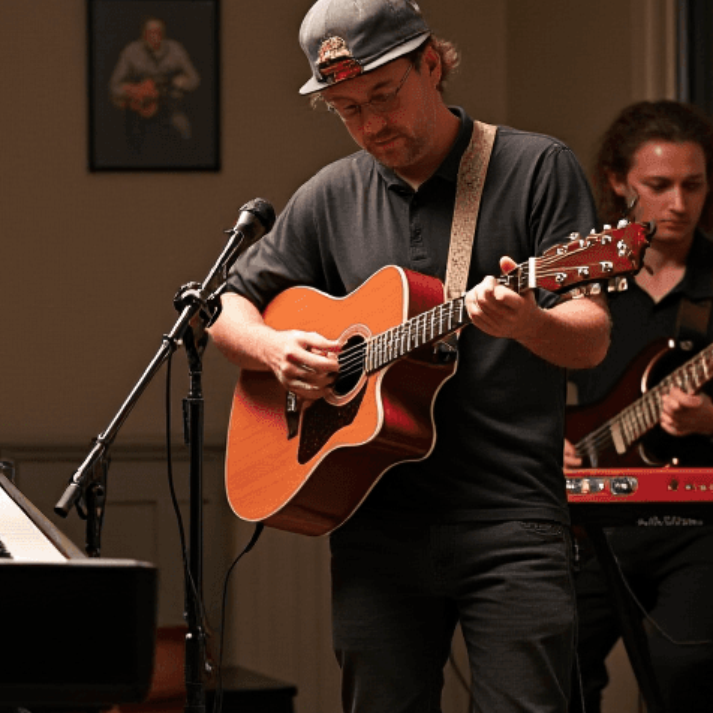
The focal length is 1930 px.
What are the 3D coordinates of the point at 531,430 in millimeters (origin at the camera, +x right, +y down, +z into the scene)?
(261, 111, 2883)

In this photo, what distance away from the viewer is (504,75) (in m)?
5.78

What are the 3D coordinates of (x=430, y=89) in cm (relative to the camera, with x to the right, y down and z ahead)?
(11, -41, 295)

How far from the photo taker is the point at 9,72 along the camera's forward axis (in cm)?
545

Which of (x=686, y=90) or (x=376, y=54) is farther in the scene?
(x=686, y=90)

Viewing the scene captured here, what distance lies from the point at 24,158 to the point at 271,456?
8.62ft

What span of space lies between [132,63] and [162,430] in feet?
3.47

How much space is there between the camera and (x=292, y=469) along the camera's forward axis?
9.72 feet

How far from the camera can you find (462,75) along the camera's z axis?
5.71 m

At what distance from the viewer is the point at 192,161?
5.52 metres

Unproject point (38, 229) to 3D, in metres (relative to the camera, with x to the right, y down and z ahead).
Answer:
(-0.90, -0.36, 5.45)

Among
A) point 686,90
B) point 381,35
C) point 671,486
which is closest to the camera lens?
point 381,35

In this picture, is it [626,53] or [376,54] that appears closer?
[376,54]

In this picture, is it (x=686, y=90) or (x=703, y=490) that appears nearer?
(x=703, y=490)

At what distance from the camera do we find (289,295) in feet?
10.3

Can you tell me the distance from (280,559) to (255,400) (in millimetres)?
2415

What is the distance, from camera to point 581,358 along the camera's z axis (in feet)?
9.01

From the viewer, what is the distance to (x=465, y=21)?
18.8 ft

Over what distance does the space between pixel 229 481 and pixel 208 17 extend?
104 inches

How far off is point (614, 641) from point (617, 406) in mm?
540

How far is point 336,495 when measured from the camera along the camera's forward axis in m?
2.90

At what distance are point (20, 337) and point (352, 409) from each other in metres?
2.71

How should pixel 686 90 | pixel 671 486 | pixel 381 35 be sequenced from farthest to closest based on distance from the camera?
pixel 686 90
pixel 671 486
pixel 381 35
